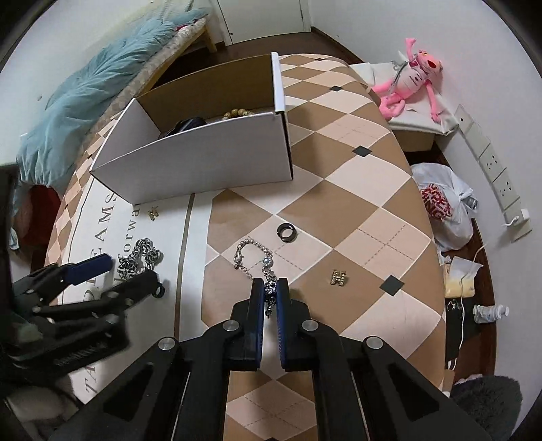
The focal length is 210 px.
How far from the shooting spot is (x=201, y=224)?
0.17 metres

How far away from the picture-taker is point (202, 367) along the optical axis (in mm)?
55

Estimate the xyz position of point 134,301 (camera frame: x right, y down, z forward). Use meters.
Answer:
(-0.091, 0.048, 0.115)

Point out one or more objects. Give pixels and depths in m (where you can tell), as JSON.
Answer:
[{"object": "pink plush toy", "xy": [412, 81], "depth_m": 0.447}, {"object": "thin silver bracelet", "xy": [252, 253]}, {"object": "black ring", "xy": [286, 231]}]

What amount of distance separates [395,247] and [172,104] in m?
0.28

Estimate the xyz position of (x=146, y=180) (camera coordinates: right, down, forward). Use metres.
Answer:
(-0.109, -0.045, 0.159)

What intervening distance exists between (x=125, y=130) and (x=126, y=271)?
0.505 feet

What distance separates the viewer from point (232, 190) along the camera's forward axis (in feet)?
0.58

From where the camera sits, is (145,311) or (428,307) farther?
(145,311)

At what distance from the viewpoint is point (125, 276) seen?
0.17 m

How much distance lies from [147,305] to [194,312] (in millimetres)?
50

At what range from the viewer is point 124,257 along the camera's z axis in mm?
174

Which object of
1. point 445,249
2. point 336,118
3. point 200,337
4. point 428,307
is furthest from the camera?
point 445,249

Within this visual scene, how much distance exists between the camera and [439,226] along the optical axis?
43.5 cm

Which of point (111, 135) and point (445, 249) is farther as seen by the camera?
point (445, 249)

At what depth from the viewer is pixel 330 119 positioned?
0.19 meters

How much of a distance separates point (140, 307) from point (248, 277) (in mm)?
105

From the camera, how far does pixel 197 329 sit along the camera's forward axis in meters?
0.14
